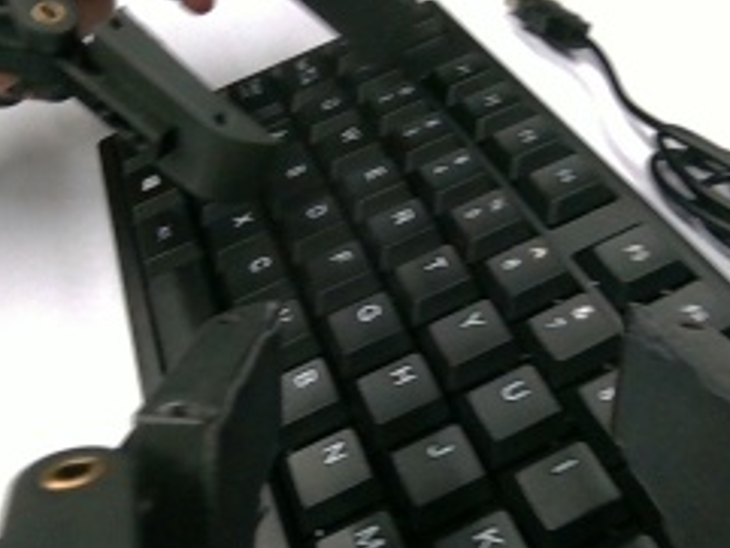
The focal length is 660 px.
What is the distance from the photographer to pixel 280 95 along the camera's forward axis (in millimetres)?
218

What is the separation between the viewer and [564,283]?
146mm

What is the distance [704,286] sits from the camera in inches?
5.31

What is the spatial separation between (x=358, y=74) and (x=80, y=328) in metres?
0.115

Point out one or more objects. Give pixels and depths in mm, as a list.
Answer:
- keyboard [410, 240]: 163 mm
- H-to-K keys [461, 452]: 125 mm

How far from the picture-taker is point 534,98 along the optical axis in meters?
0.191

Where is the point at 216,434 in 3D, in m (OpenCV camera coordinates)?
(-0.014, 0.015, 0.063)

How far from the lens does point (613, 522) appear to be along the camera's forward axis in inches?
4.44

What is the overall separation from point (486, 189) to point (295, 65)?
9.0 cm

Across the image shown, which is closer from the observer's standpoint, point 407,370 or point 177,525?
point 177,525

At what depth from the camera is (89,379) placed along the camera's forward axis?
0.180m

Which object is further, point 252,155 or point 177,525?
point 252,155

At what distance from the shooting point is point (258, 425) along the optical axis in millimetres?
76

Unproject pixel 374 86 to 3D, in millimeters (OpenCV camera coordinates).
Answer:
(3, -58, 207)

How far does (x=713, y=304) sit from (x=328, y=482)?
85 mm

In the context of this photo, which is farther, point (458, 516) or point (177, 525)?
point (458, 516)

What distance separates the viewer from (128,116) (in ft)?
0.454
